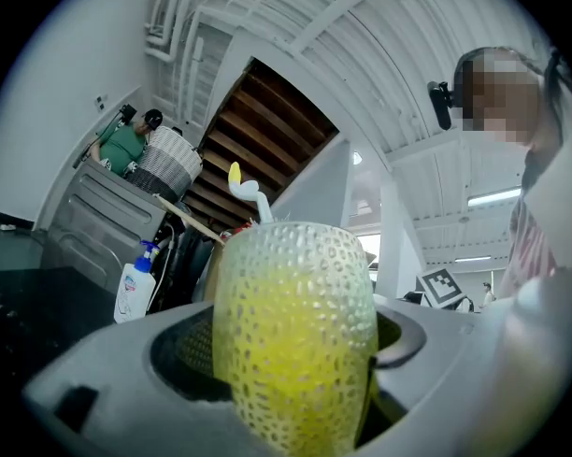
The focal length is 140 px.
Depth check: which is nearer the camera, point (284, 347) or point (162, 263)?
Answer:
point (284, 347)
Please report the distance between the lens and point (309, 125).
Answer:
approximately 141.0 cm
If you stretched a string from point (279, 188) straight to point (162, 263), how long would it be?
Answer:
approximately 175.1 cm
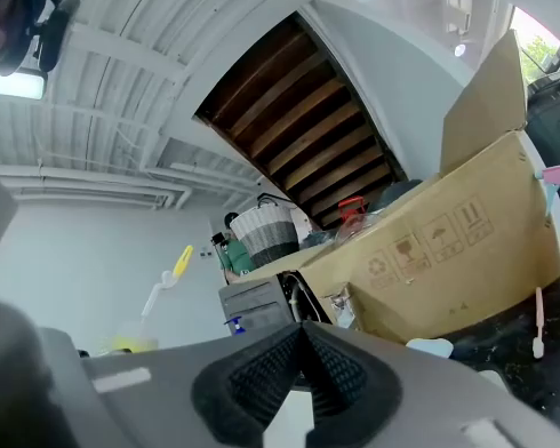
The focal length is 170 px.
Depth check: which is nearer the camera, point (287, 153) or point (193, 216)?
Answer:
point (287, 153)
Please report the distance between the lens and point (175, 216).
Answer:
approximately 237.0 cm
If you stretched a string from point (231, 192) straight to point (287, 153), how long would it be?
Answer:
approximately 138.4 cm
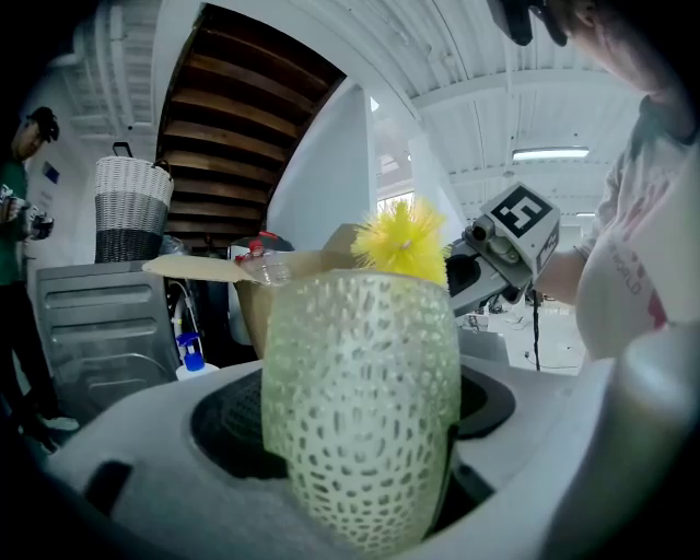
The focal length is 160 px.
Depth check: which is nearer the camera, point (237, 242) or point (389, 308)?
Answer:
point (389, 308)
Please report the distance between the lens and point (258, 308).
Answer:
approximately 39.7 cm
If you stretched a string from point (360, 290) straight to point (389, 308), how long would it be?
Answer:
approximately 1.4 cm
